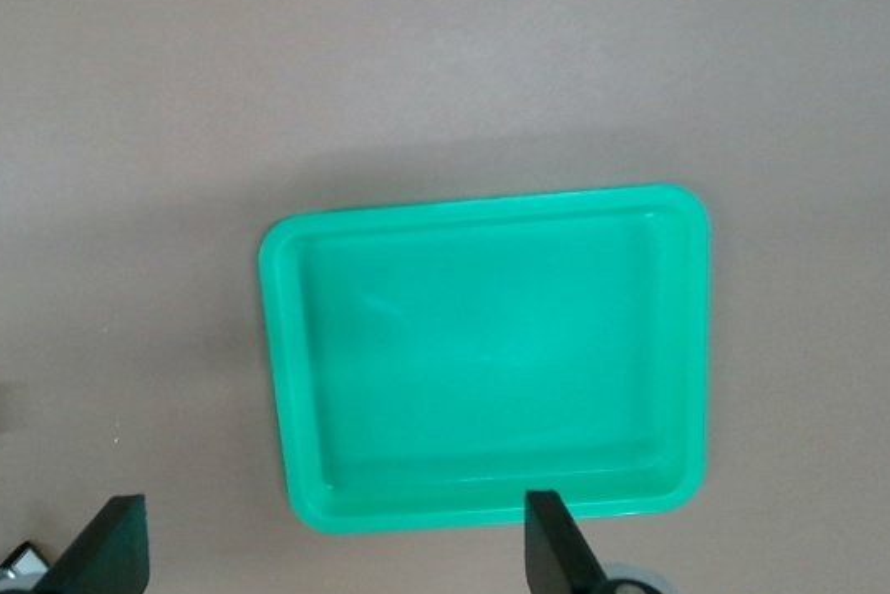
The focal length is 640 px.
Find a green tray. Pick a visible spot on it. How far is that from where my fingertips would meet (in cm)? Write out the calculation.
Where the fingertips would meet: pixel (336, 503), depth ≈ 16.4 cm
Green tray: pixel (493, 349), depth ≈ 51.5 cm
Forward = object depth − fingertip depth = 51.5 − 16.4 = 35.1 cm
Right of the fingertips ≈ 10.3 cm
Down from the fingertips ≈ 0.4 cm
Straight-line distance = √(forward² + right² + down²) = √(35.1² + 10.3² + 0.4²) = 36.6 cm
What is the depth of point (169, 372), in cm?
52.6
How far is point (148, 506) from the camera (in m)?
0.552
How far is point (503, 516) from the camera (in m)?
0.515
